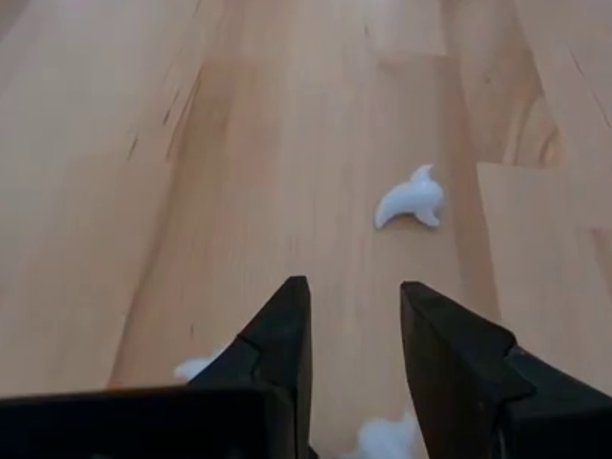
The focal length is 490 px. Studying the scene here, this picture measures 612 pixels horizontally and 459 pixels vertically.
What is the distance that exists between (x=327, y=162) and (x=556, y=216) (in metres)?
0.105

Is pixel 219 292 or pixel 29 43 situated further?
pixel 29 43

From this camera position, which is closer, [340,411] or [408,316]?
[408,316]

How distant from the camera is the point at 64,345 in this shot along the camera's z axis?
0.176 metres

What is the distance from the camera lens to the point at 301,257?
0.197 metres

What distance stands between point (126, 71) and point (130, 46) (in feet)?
0.069

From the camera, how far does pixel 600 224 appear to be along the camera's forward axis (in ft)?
0.681

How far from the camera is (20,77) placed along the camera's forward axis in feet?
0.830

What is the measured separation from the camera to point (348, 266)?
0.638ft

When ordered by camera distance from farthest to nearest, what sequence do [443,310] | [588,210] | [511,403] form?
[588,210]
[443,310]
[511,403]

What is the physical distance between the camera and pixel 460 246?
0.657 ft

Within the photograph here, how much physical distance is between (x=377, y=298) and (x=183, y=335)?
0.072 meters

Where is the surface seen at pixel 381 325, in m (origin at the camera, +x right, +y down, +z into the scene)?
(0.028, 0.036, 0.181)

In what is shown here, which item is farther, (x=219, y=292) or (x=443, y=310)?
(x=219, y=292)

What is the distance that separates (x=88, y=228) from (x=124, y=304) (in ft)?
0.130

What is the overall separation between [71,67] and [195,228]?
12.6 cm

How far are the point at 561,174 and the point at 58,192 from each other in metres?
0.226

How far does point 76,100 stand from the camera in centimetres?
24.5

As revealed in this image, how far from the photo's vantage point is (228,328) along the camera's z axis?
180mm

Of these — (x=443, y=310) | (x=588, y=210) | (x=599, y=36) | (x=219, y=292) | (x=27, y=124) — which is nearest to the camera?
(x=443, y=310)

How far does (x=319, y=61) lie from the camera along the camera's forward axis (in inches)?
10.47

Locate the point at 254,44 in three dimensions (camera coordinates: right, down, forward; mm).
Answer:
(-28, -103, 273)

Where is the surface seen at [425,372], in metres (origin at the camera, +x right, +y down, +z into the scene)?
(0.022, 0.026, 0.089)
